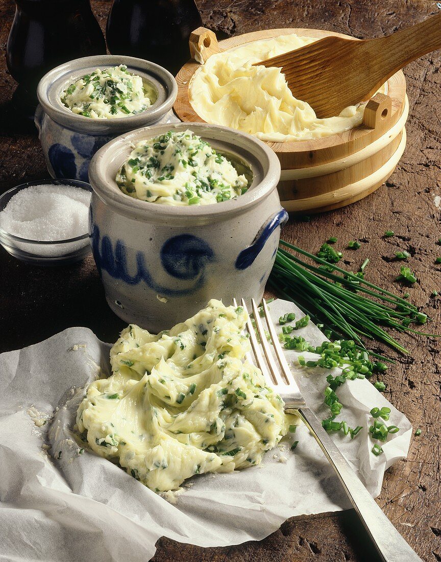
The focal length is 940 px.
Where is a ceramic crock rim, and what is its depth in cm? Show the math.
Pixel: (183, 211)
Endpoints: (90, 183), (279, 174)
Apparent size = sqrt((279 - 90)**2 + (183 - 174)**2) = 189 px
Actual size ~ 10.3 cm
Depth = focal length * actual size / apparent size = 940 * 10.3 / 189 = 51.2 cm
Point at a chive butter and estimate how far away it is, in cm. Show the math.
Pixel: (180, 172)
Endpoints: (121, 167), (247, 180)
Apparent size = sqrt((247 - 121)**2 + (180 - 167)**2) = 127 px
Actual size ~ 7.2 cm
Depth = focal length * actual size / apparent size = 940 * 7.2 / 127 = 53.3 cm
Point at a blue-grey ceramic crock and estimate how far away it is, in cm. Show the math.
Pixel: (183, 237)
Endpoints: (100, 271), (277, 194)
Apparent size = sqrt((277 - 100)**2 + (271 - 194)**2) = 193 px
Actual size ~ 10.9 cm
Depth = focal length * actual size / apparent size = 940 * 10.9 / 193 = 53.1 cm
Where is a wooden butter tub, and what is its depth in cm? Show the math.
Pixel: (324, 156)
Endpoints: (186, 63), (390, 174)
Apparent size = sqrt((390 - 186)**2 + (174 - 63)**2) = 232 px
Actual size ~ 15.9 cm
Depth = focal length * actual size / apparent size = 940 * 15.9 / 232 = 64.4 cm
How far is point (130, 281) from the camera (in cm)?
53.5
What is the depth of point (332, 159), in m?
0.628
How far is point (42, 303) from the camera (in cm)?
58.5
